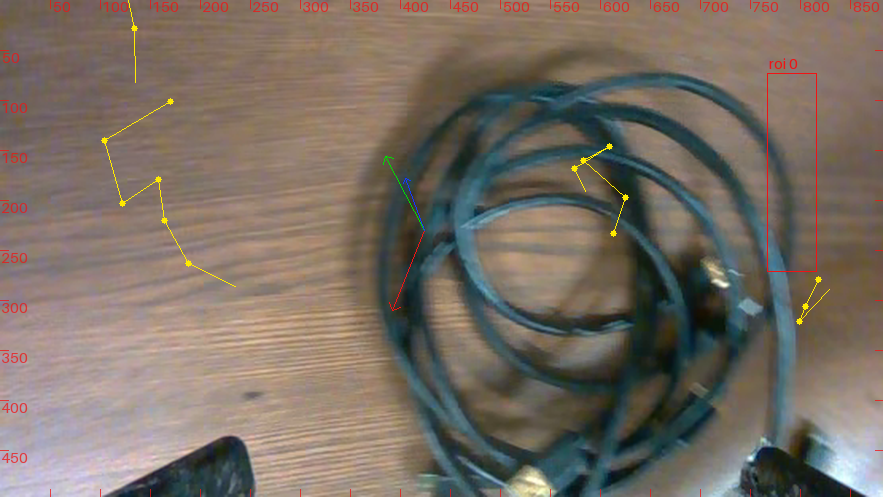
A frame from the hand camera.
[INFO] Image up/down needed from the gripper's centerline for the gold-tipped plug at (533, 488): down
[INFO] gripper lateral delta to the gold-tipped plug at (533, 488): right 1 cm
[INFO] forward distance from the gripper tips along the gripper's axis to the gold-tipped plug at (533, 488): 8 cm
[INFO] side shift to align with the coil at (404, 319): left 4 cm
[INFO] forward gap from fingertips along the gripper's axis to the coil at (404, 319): 11 cm
